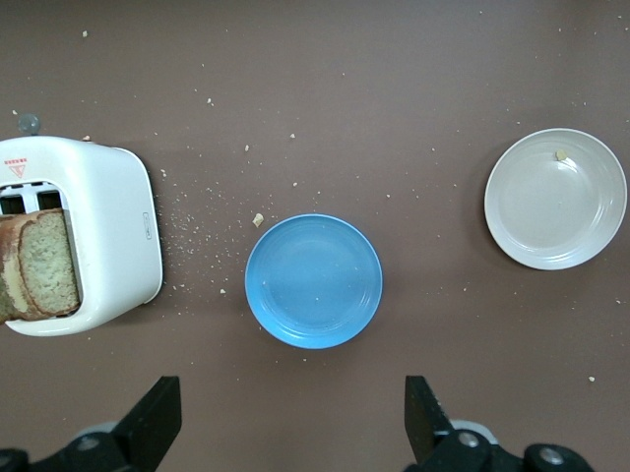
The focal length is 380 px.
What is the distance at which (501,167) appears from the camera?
52.9cm

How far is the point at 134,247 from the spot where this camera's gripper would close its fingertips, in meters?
0.394

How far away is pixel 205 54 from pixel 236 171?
170mm

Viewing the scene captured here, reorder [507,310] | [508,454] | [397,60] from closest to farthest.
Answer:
1. [508,454]
2. [397,60]
3. [507,310]

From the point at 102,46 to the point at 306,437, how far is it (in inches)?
25.90

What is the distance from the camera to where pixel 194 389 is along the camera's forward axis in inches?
23.38

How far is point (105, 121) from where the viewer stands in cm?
55.1

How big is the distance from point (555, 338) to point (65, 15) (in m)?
0.857

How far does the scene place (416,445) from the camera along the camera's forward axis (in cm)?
12.9

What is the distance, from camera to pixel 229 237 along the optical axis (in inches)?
22.30

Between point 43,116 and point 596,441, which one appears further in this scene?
point 596,441

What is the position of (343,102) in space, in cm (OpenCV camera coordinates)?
(3.5, -19.6, 54.2)

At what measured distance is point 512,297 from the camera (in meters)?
0.566

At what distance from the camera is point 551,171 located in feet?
1.756

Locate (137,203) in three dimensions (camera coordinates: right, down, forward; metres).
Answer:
(-0.241, -0.050, 0.504)

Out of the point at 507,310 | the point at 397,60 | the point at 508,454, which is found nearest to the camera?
the point at 508,454

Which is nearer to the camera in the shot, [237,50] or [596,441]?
[237,50]

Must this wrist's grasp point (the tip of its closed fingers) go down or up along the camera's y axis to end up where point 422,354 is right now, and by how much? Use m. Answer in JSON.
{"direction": "down", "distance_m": 0.112}

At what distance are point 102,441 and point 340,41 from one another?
0.551 meters

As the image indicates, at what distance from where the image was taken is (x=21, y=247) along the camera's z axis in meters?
0.345

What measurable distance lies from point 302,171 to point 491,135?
0.901 feet

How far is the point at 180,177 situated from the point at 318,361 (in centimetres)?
34.5

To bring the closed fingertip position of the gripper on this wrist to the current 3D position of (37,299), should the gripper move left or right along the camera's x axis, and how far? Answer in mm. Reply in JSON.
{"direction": "left", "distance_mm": 259}

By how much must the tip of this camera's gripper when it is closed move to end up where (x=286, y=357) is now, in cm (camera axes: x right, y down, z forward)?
(-3.9, 11.8, 42.1)

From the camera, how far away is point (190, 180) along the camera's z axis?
1.831 feet

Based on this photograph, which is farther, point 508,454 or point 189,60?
point 189,60

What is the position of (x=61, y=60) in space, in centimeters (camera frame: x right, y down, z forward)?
(-37.0, -25.9, 54.3)
